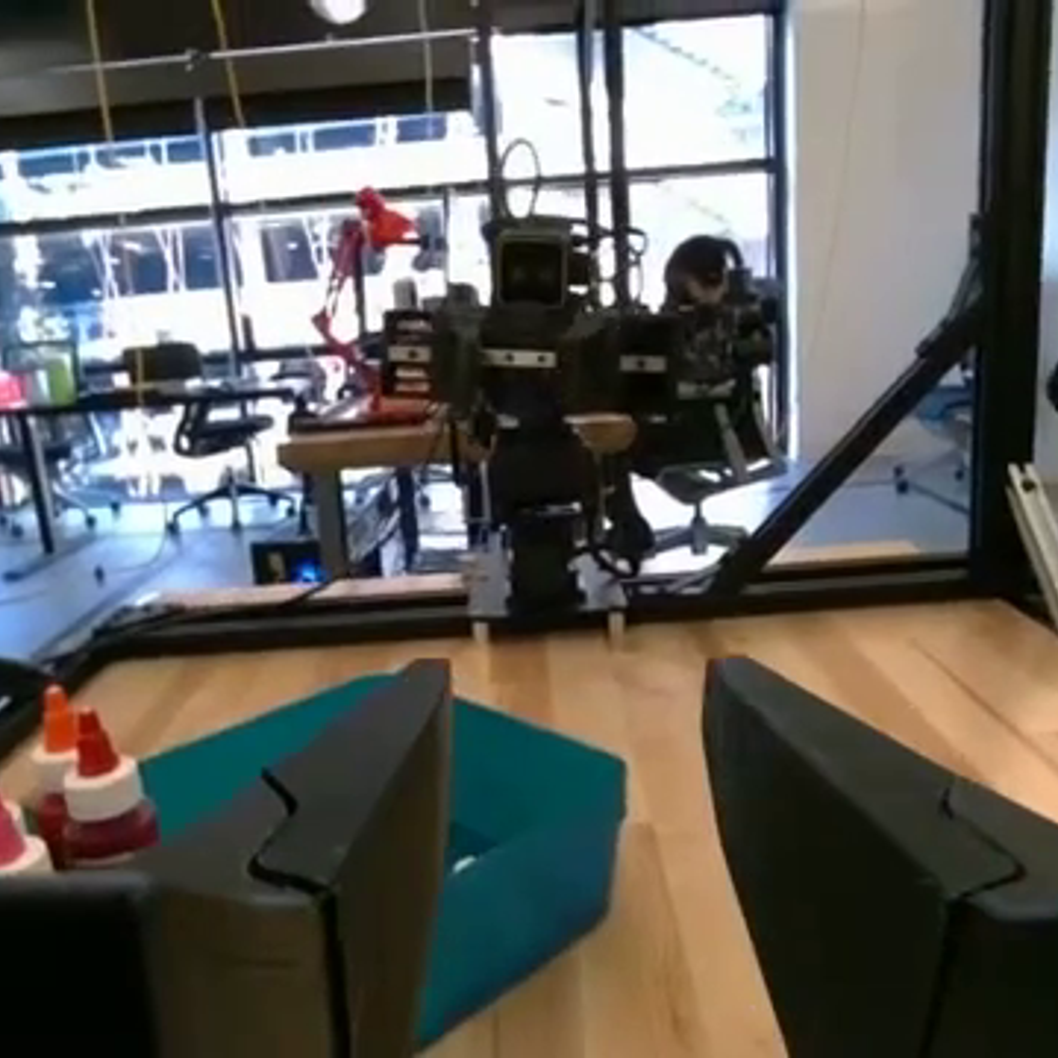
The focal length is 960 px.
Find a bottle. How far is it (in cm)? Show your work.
Position in the image: (110, 809)
Endpoints: (66, 790), (142, 790)
Apparent size = 142 - 66 = 76 px
Physical size: about 2.7 cm
Depth = focal length * physical size / apparent size = 960 * 2.7 / 76 = 34.1 cm
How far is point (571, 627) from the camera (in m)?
0.762
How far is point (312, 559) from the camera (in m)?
2.582
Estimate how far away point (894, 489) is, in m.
3.691
